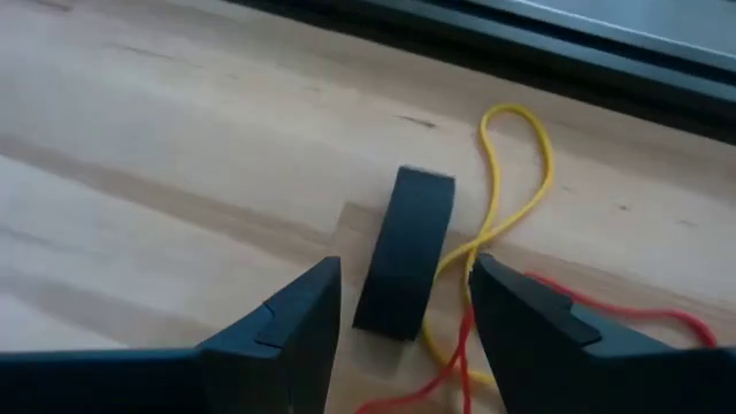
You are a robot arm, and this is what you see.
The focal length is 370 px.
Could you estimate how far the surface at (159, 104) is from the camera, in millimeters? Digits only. 149
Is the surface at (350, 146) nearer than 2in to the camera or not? no
